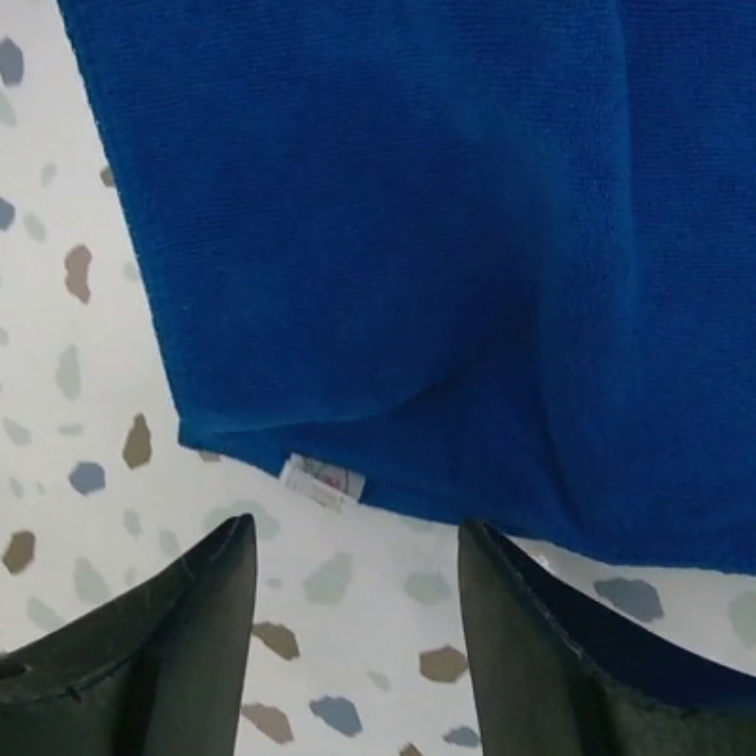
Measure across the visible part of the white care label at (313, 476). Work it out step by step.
Physical span ≈ 2.5 cm
Endpoints: (288, 464), (358, 499)
Apparent span = √((358 - 288)² + (499 - 464)²) = 78 px
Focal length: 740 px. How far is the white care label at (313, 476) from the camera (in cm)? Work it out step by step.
Distance from the camera = focal length · physical span / apparent span = 740 · 2.5 / 78 = 23.7 cm
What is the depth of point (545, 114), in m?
0.163
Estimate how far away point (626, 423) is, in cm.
18.7
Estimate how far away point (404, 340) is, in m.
0.196
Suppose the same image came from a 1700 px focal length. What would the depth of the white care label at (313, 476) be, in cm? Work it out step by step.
Distance from the camera = focal length · physical span / apparent span = 1700 · 2.5 / 78 = 54.5 cm
